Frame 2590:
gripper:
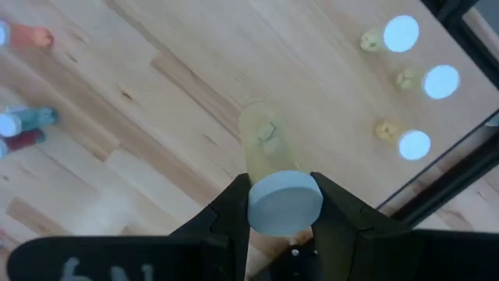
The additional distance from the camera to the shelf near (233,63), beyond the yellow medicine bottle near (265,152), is 15.8 centimetres.
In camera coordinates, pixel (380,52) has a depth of 25.0 centimetres.
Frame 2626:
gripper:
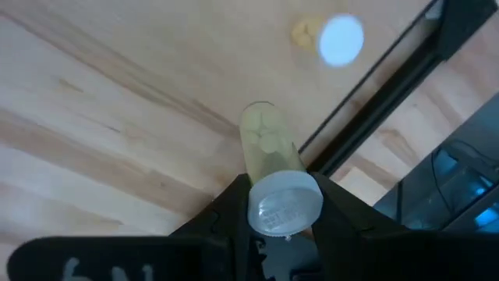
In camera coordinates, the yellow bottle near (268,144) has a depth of 10.3 centimetres.
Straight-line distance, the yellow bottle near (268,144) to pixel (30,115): 24.3 centimetres.
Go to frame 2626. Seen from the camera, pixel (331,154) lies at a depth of 30.6 centimetres.
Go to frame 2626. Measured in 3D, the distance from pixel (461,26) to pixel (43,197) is 45.6 centimetres.
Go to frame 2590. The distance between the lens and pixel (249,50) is 25.7 centimetres.
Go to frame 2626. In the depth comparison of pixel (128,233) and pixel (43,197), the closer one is pixel (43,197).
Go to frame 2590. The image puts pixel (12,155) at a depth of 35.6 centimetres.
